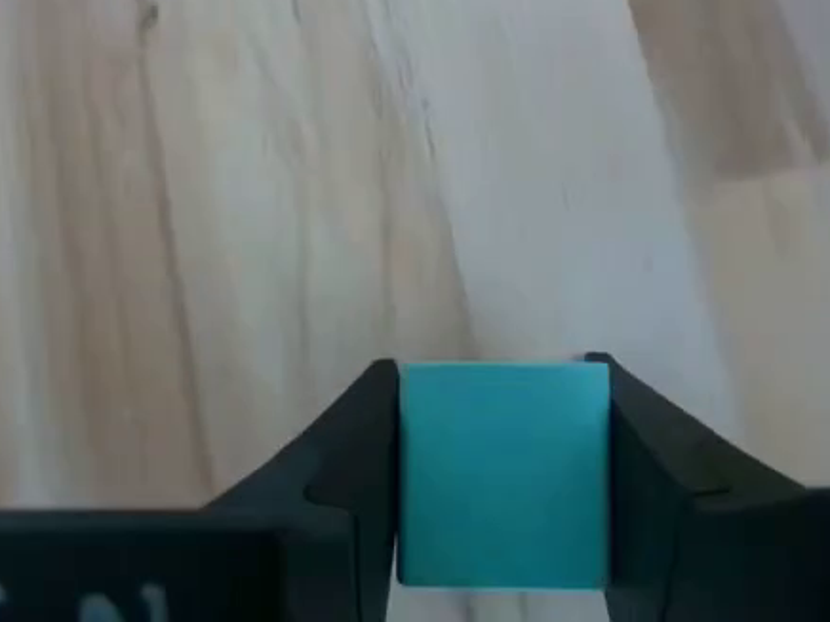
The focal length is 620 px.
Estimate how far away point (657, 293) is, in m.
0.107
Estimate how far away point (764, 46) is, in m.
0.109
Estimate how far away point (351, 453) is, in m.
0.071
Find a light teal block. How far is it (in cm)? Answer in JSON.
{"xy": [505, 423], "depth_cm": 8.4}
